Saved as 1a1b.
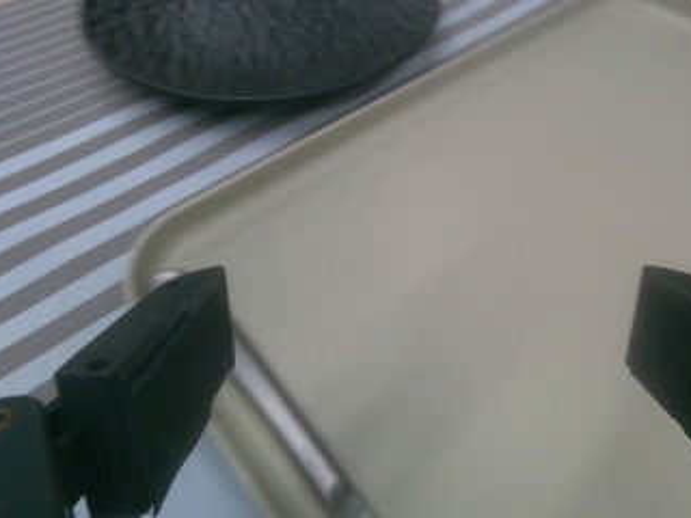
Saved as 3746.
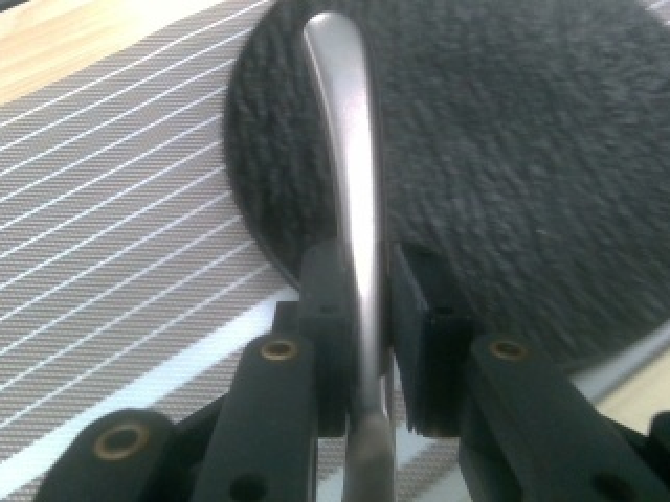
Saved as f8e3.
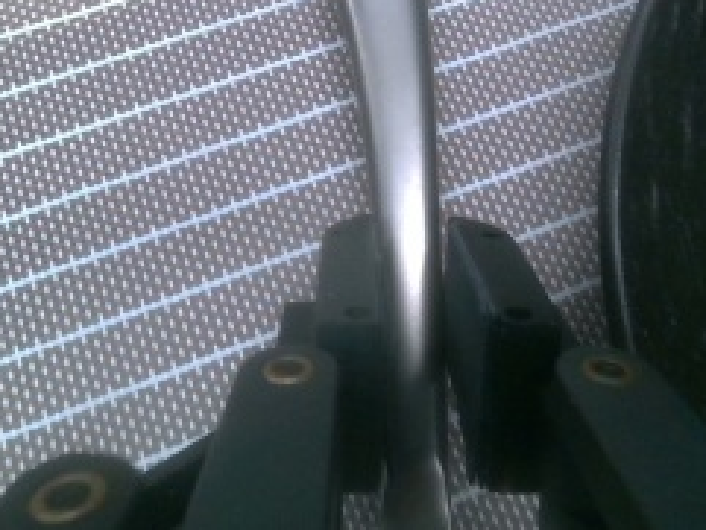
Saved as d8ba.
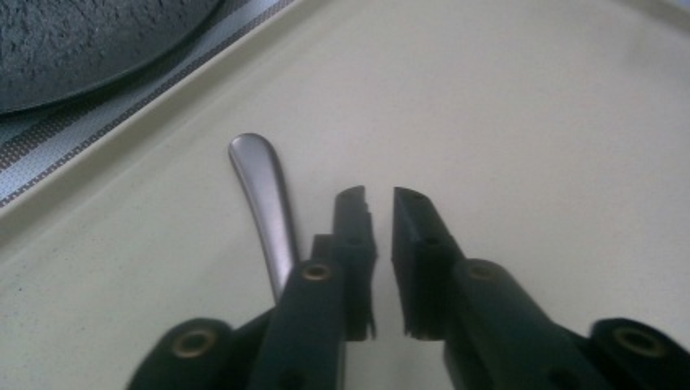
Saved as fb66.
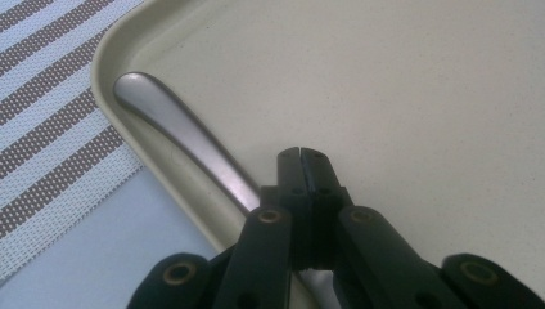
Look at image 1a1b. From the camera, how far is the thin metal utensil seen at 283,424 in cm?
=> about 16.2 centimetres
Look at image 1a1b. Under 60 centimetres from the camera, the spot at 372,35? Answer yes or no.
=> yes
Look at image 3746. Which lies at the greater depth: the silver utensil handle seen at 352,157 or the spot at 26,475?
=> the spot at 26,475
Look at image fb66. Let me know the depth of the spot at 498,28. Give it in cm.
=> about 13.5 centimetres
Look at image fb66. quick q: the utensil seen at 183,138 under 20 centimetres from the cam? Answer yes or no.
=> yes
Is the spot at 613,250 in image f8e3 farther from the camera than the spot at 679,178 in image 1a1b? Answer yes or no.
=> no
